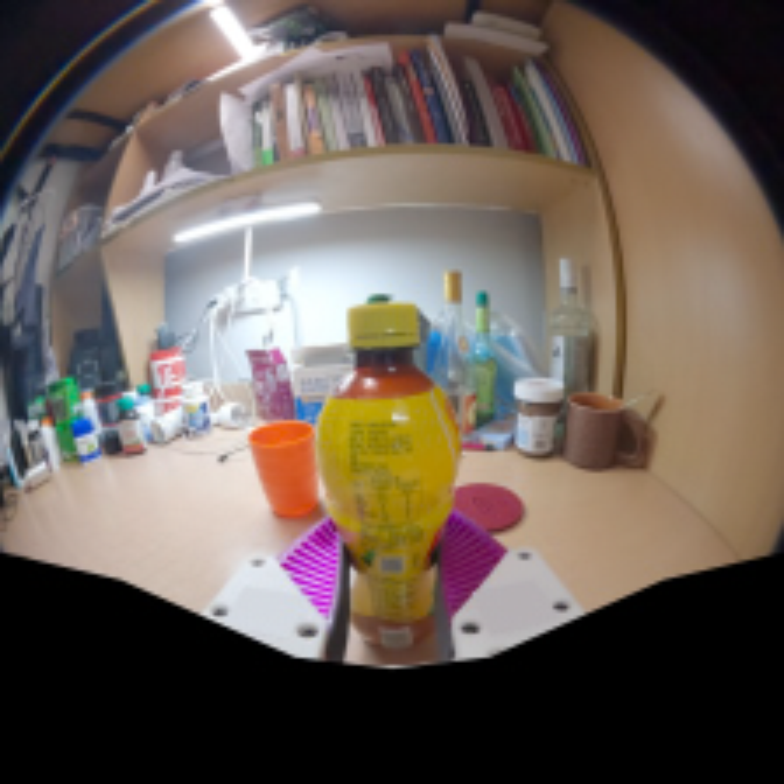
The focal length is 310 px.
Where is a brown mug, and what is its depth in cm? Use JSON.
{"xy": [600, 435], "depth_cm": 34.8}
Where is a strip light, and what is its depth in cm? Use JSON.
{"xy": [306, 208], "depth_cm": 44.8}
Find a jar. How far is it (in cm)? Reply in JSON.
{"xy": [540, 400], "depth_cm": 40.2}
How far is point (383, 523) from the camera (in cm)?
9.3
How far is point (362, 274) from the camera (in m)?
0.717
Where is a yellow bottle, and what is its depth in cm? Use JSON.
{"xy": [386, 442], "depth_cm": 8.7}
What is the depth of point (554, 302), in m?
0.595
